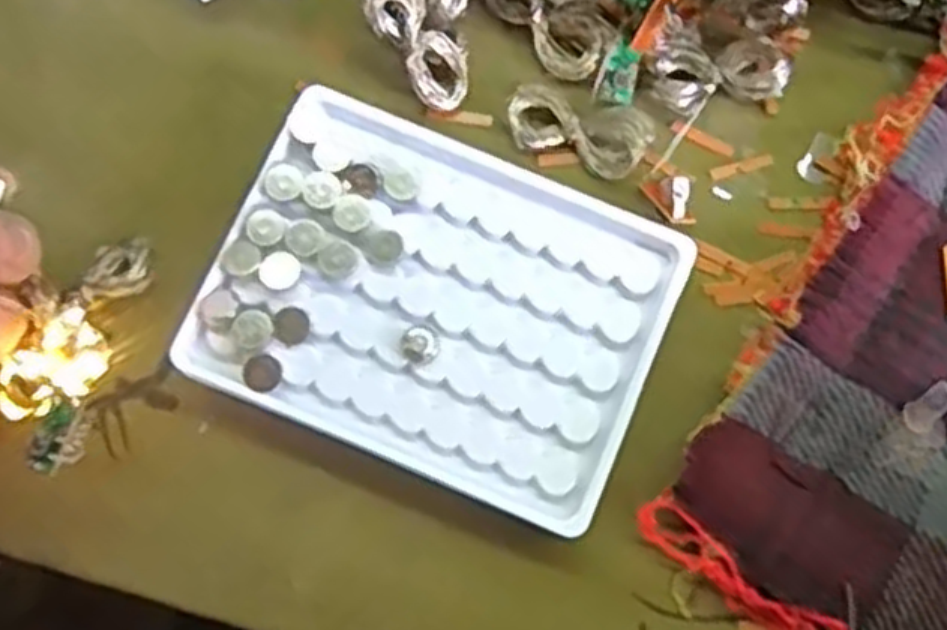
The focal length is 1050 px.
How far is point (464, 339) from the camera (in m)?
0.305
